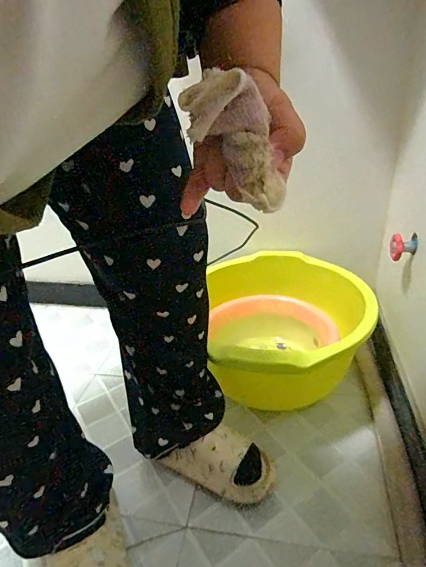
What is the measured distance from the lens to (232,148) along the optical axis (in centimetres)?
23.0

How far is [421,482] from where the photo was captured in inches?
22.36

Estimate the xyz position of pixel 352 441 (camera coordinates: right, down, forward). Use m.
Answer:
(0.253, 0.286, 0.682)

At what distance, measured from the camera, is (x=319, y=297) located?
84.3 cm

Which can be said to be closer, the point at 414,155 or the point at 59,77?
the point at 59,77

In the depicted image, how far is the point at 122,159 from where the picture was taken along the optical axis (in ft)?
1.318

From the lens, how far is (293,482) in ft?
2.062

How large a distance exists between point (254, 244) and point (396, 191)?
14.58 inches

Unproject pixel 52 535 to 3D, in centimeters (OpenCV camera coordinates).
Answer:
(-20.0, 31.6, 47.1)

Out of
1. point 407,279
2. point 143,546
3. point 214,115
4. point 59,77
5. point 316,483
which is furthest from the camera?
point 407,279

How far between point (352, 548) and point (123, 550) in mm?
323

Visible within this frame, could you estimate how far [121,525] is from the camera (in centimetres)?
56.9

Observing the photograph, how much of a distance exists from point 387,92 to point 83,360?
0.970 metres

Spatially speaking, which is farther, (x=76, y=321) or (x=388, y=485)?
(x=76, y=321)

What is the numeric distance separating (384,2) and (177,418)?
87.6 cm

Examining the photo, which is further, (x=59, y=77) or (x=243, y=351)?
(x=243, y=351)

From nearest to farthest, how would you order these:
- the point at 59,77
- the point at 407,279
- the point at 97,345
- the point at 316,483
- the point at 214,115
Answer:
the point at 59,77
the point at 214,115
the point at 316,483
the point at 407,279
the point at 97,345

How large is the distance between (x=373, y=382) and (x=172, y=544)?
18.81 inches

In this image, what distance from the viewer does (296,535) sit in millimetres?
551

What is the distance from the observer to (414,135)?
0.720m

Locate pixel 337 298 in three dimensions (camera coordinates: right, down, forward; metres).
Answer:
(0.266, 0.031, 0.807)

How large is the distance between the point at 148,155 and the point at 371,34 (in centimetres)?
65.9

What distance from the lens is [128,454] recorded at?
0.789 m
